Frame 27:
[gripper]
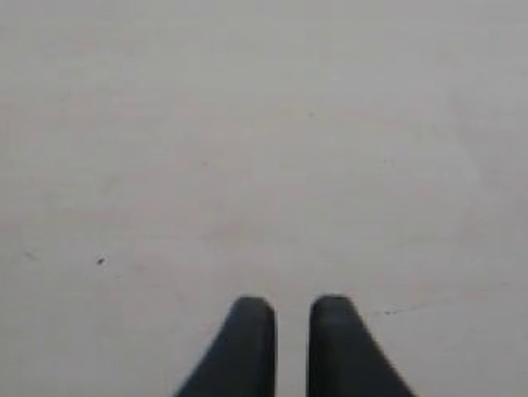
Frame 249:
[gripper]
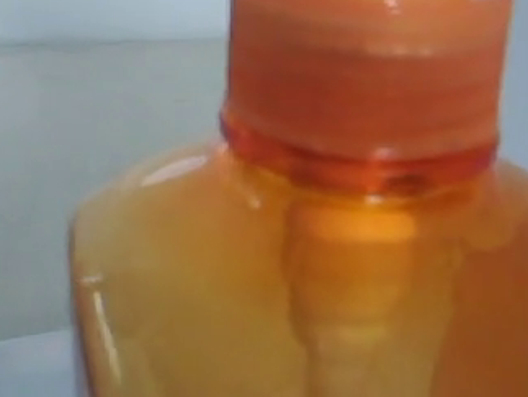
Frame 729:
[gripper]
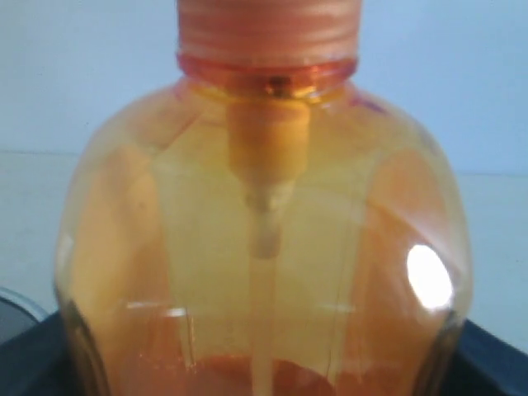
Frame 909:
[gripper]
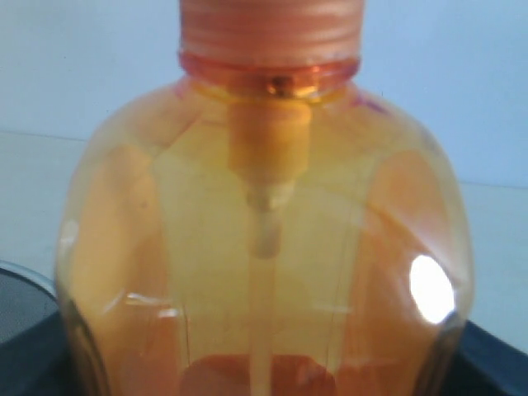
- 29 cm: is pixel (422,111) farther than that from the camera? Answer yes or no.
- yes
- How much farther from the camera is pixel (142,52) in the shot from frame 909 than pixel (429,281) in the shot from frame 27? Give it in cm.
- 12.6 cm
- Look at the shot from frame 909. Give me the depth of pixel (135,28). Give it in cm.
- 47.1 cm
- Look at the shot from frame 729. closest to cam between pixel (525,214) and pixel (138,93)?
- pixel (525,214)
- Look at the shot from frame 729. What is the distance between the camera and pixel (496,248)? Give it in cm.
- 35.7 cm
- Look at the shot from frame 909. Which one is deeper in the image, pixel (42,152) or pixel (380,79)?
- pixel (42,152)
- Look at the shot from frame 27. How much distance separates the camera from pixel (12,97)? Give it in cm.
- 48.2 cm
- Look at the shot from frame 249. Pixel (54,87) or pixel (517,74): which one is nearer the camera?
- pixel (517,74)
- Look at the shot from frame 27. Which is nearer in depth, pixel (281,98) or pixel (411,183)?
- pixel (411,183)
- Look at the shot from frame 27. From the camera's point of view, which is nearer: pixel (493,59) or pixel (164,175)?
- pixel (164,175)
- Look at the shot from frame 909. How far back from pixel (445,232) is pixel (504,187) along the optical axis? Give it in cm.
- 7.2 cm
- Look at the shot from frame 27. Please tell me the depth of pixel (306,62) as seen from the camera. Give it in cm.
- 51.1 cm
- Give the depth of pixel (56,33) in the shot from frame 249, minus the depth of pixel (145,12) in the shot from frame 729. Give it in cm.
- 41.8 cm
